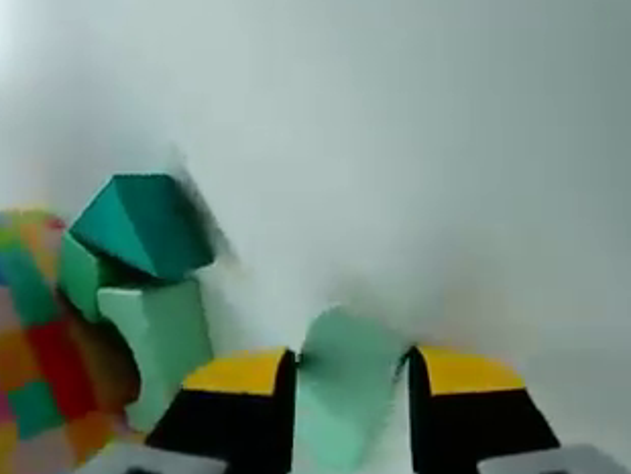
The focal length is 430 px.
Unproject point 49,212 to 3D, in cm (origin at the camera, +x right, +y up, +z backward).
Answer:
(-15.1, 0.8, -21.0)

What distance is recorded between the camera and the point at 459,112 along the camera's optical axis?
11.6cm

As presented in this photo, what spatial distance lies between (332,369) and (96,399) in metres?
0.107

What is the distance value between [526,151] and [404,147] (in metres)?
0.037

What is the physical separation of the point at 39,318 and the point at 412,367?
5.67 inches

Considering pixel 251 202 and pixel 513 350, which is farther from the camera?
pixel 251 202

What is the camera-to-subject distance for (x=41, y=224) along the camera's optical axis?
7.48 inches

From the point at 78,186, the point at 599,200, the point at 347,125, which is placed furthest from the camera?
the point at 78,186

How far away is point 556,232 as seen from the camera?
109mm

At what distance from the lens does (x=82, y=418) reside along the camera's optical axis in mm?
147

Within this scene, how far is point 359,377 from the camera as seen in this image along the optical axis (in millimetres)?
121

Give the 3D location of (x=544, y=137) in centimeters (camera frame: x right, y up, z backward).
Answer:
(6.5, 2.6, -10.7)

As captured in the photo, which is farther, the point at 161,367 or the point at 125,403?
the point at 125,403

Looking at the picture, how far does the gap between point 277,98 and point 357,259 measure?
0.060 meters

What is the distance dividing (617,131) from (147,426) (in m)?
0.192

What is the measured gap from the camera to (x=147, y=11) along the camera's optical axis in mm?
163

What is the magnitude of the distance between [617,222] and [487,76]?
0.192 feet

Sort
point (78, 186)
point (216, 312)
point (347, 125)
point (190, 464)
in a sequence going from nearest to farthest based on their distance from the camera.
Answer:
point (190, 464) → point (347, 125) → point (216, 312) → point (78, 186)

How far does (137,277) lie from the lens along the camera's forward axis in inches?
6.10

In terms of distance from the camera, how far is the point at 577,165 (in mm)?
104

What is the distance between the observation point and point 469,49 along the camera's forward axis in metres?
0.112

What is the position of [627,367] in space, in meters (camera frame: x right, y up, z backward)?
(0.095, -0.046, -0.104)

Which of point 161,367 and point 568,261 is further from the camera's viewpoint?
point 161,367
